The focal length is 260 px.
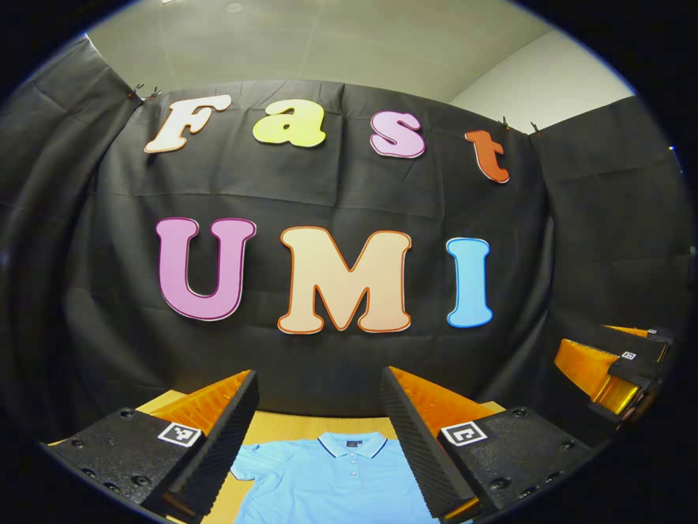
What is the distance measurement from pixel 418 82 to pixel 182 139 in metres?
2.00

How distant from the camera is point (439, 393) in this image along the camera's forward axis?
0.11 metres

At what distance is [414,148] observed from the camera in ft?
2.44

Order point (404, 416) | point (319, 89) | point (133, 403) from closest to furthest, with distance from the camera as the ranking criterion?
point (404, 416), point (133, 403), point (319, 89)

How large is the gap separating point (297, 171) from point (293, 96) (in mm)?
424

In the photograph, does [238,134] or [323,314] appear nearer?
[323,314]

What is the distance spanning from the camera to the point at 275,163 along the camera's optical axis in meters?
0.68

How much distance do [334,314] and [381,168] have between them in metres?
0.50

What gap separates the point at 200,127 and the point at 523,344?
4.691ft

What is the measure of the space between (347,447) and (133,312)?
2.440ft

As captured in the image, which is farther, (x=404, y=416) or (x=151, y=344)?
(x=151, y=344)

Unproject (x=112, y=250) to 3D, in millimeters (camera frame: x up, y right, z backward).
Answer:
(44, -758, -546)

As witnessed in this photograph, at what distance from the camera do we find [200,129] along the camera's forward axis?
682mm

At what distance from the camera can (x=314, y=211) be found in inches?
26.06

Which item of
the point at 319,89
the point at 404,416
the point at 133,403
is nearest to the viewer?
the point at 404,416

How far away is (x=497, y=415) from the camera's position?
0.226 feet

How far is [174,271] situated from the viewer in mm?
570

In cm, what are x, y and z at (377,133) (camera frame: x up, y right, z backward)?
(48.7, 10.8, -74.2)

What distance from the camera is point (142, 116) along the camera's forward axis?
64.7cm

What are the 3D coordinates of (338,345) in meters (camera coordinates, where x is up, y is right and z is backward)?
(-0.240, -0.023, -0.606)

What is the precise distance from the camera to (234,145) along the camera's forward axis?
67.9cm

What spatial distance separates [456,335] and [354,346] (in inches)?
11.48

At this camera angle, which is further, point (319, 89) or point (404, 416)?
point (319, 89)
